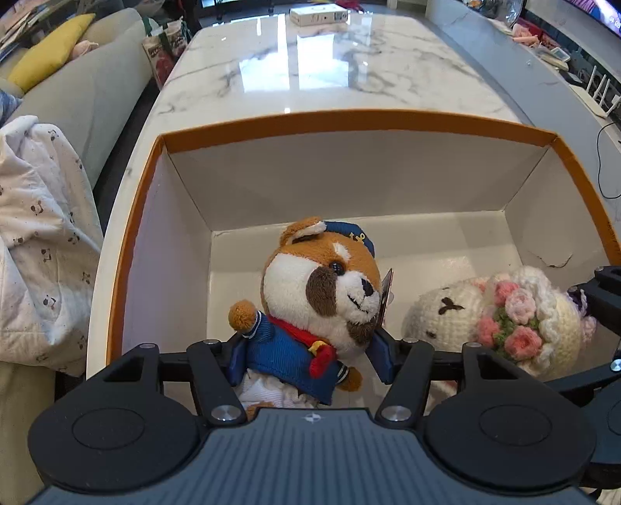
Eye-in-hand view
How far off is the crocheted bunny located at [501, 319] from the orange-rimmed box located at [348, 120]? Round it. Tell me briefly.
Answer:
I'd say 14 centimetres.
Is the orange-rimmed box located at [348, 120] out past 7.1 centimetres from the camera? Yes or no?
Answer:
yes
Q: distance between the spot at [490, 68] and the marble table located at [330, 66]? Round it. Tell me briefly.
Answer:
Just about 149 centimetres.
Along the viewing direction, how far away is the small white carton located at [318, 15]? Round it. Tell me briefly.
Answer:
Depth: 47 centimetres.
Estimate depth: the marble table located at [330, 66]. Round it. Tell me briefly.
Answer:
39 centimetres.
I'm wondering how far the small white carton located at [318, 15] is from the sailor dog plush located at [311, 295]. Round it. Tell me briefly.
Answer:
Approximately 66 centimetres.
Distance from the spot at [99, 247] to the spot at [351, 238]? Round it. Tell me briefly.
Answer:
I get 71 centimetres.
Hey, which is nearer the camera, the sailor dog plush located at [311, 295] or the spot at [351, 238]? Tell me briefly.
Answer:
Pretty sure it's the sailor dog plush located at [311, 295].
